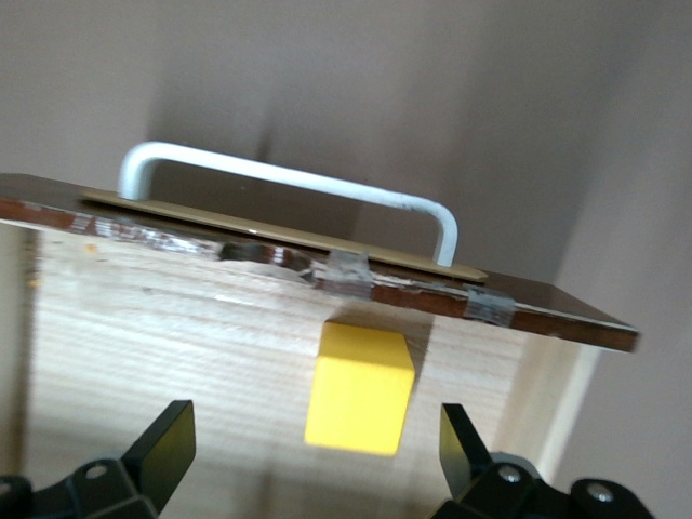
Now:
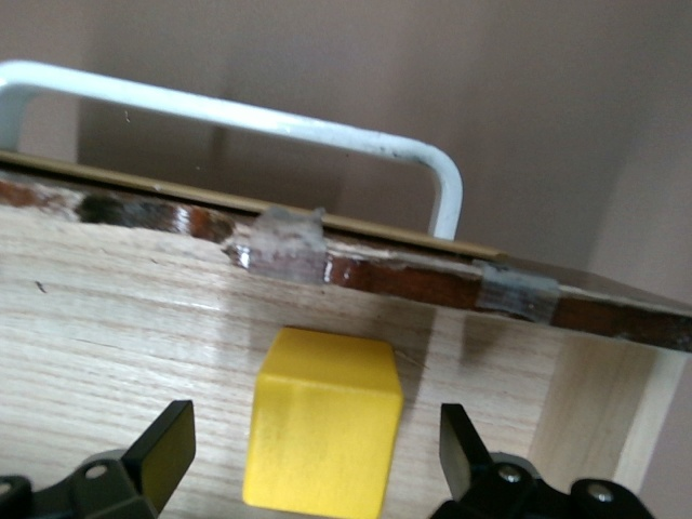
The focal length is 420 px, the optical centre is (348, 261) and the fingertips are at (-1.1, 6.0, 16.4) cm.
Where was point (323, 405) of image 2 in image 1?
[361, 378]
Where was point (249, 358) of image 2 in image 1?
[299, 344]
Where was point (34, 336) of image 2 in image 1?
[141, 327]
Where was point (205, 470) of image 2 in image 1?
[264, 426]
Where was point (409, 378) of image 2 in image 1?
[416, 360]
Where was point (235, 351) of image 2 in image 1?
[289, 339]
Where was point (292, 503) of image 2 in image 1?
[339, 442]
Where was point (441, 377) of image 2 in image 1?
[439, 359]
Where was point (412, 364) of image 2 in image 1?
[418, 349]
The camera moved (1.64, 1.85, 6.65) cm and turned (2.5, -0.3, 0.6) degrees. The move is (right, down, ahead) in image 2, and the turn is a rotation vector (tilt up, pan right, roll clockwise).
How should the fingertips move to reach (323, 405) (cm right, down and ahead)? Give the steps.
Same point in image 1: (361, 378)
Lens distortion: small
Without the rotation = (361, 378) rotated by (-2.5, 0.3, -0.6) degrees = (365, 398)
Shift in x = 365 - 323 = 42 px
Pixels from centre = 365 - 348 = 17 px
Depth = (focal length * move right - pixels from centre * move ahead) / shift = (420 * 1.64 - 17 * 6.65) / 42 = (688.8 - 113.05) / 42 = 575.75 / 42 = 13.7 cm
Right of the camera = (x - centre x) * depth / focal length = (323 - 348) * 13.7 / 420 = -0.8 cm
Down from the camera = (y - centre y) * depth / focal length = (405 - 261) * 13.7 / 420 = 4.7 cm
Offset = (right, down, depth) - fingertips = (-0.8, 4.7, 13.7) - (-1.1, 6.0, 16.4) = (0.3, -1.3, -2.7) cm
Would the fingertips close on that exact spot? maybe
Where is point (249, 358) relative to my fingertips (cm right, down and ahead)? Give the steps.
Same point in image 1: (299, 344)
Lens distortion: small
Without the rotation = (299, 344) rotated by (-2.5, 0.3, -0.6) degrees = (302, 364)
Shift in x = 302 - 249 = 53 px
Pixels from centre = 302 - 348 = -46 px
Depth = (focal length * move right - pixels from centre * move ahead) / shift = (420 * 1.64 - (-46) * 6.65) / 53 = (688.8 - (-305.9)) / 53 = 994.7 / 53 = 18.8 cm
Right of the camera = (x - centre x) * depth / focal length = (249 - 348) * 18.8 / 420 = -4.4 cm
Down from the camera = (y - centre y) * depth / focal length = (358 - 261) * 18.8 / 420 = 4.3 cm
Offset = (right, down, depth) - fingertips = (-4.4, 4.3, 18.8) - (-1.1, 6.0, 16.4) = (-3.3, -1.7, 2.4) cm
Would the fingertips close on that exact spot? no
